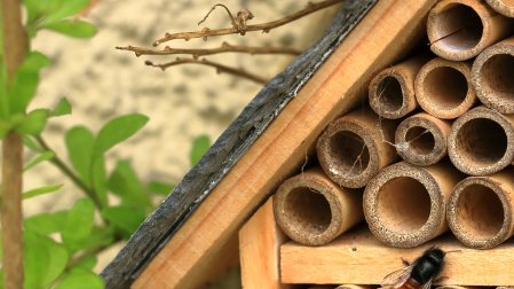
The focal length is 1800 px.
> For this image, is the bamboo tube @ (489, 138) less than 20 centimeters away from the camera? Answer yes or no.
No
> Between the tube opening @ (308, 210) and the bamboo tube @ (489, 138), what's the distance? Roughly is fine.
4 centimeters
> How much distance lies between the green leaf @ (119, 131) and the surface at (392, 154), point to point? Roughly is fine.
7 centimeters
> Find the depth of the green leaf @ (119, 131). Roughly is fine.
39 centimeters
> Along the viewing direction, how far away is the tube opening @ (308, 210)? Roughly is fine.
36 centimeters
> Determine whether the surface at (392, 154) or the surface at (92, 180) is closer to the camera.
The surface at (392, 154)
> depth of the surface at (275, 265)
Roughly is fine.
36 centimeters
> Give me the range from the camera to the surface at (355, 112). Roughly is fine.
35 centimeters
